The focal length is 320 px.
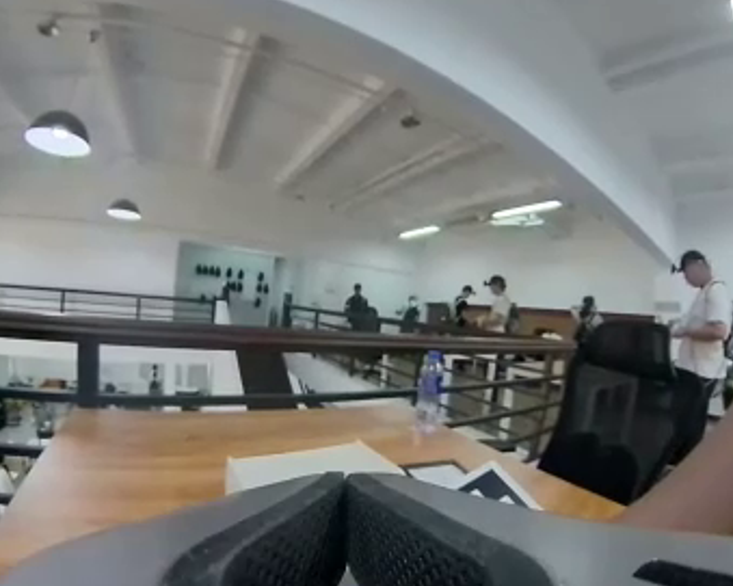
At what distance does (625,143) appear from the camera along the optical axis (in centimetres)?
275.0

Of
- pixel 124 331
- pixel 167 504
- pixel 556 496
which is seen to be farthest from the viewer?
pixel 124 331

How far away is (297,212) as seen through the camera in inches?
247.11

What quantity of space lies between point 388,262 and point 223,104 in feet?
13.15

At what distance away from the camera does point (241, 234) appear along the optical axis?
5798 mm

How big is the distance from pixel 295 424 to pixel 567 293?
551.5 centimetres

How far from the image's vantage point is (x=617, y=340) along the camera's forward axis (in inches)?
40.40

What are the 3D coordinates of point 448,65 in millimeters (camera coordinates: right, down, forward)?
(406, -1090, 1393)

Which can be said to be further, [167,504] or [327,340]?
[327,340]

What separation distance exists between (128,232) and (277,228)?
276.6 cm

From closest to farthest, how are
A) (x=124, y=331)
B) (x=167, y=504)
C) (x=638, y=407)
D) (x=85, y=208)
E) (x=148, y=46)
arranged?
(x=167, y=504) → (x=124, y=331) → (x=638, y=407) → (x=148, y=46) → (x=85, y=208)

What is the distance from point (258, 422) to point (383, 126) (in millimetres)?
4383

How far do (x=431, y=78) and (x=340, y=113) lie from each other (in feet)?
10.55

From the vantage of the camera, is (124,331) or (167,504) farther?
(124,331)

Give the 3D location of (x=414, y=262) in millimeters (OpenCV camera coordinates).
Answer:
(990, -632, 6752)

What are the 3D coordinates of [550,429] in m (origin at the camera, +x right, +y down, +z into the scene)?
(1.318, 0.946, 2.059)

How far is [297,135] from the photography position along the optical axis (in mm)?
4807

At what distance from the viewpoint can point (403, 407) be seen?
3.746 feet

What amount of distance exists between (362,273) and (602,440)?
5.58m

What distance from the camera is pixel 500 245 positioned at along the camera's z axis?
19.391 feet

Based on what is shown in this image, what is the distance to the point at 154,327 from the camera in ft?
2.76

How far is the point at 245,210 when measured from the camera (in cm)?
582.8

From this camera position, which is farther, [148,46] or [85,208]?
[85,208]
